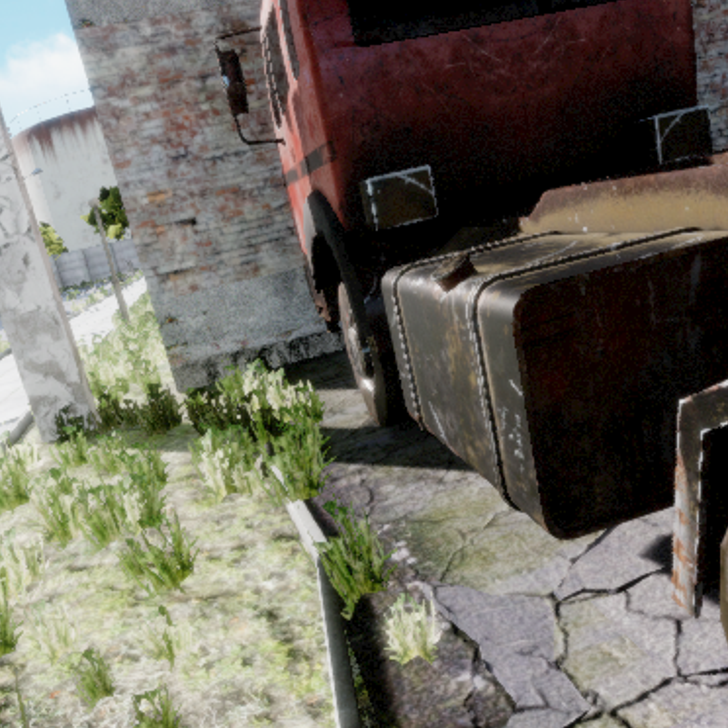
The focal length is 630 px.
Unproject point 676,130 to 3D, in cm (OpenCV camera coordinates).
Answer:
(218, -165, 446)

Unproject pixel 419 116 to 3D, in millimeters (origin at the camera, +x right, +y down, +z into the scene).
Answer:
(369, -1679, 4226)

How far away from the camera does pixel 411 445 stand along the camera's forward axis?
472cm

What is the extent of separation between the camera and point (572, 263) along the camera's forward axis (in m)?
2.04

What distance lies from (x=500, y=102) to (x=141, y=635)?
3911 millimetres

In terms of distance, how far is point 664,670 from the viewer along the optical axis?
7.47 ft

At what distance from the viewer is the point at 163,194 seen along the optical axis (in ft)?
24.6

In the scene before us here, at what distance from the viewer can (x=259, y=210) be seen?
7.82 meters

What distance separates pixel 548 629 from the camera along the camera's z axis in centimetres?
257

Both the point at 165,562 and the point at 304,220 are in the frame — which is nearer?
the point at 165,562

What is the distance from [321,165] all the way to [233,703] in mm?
3322

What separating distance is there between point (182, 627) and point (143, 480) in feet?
4.97

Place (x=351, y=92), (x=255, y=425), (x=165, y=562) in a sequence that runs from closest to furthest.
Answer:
(x=165, y=562)
(x=351, y=92)
(x=255, y=425)

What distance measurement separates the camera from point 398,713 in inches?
91.2

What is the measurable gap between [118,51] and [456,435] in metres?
6.81

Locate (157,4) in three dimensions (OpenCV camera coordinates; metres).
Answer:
(-2.41, -4.18, 7.10)

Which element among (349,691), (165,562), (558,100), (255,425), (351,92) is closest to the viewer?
(349,691)

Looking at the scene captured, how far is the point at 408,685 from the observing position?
7.99 ft

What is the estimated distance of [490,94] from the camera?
4.31 m

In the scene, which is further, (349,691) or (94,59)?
(94,59)

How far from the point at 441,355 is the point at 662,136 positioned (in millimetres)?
3081

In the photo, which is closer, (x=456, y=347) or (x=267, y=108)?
(x=456, y=347)

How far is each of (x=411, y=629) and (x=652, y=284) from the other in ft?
5.25
